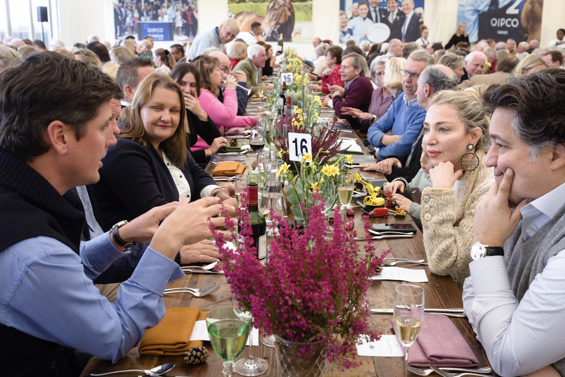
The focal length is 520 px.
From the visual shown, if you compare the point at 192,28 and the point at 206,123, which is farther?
the point at 192,28

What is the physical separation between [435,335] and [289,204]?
1272 millimetres

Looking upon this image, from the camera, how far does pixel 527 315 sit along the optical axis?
125 cm

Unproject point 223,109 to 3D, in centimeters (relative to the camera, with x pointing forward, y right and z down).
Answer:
(488, -55, -73)

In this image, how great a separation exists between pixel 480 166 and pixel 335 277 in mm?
1545

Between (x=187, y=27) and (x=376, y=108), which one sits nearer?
(x=376, y=108)

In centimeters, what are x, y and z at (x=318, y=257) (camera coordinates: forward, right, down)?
(104, 7, 14)

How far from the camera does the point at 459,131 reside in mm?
2430

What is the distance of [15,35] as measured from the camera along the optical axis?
43.9ft

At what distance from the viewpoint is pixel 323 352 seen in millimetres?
1087

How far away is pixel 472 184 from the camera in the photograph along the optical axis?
2280 mm

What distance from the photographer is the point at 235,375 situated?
1.22 m

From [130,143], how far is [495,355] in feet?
5.85

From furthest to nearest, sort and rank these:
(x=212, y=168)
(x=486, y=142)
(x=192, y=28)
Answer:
(x=192, y=28)
(x=212, y=168)
(x=486, y=142)

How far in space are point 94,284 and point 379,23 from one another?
16.7 m

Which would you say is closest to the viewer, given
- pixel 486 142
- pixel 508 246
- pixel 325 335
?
pixel 325 335

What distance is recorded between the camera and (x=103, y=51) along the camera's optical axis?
851 cm

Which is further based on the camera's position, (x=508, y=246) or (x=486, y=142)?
(x=486, y=142)

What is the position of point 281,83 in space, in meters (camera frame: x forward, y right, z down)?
(6.00, -0.01, -1.19)

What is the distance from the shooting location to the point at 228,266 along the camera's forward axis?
1.05 meters

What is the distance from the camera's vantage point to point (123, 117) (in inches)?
106

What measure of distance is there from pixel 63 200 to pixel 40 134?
18 cm

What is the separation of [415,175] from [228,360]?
2726 millimetres
